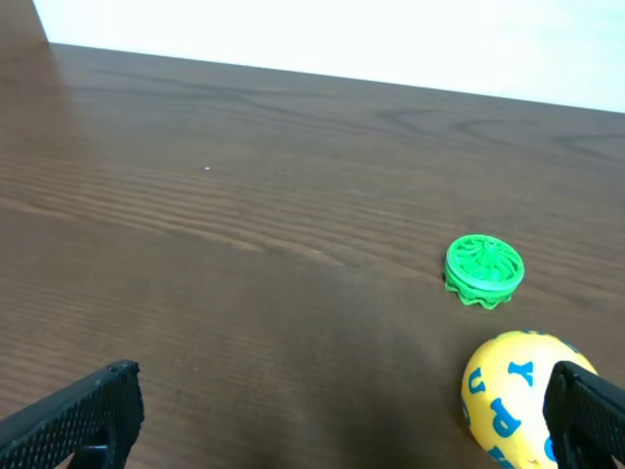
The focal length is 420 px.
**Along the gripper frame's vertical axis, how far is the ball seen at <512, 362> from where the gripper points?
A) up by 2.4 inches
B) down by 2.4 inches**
B

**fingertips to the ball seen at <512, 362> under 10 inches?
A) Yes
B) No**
A

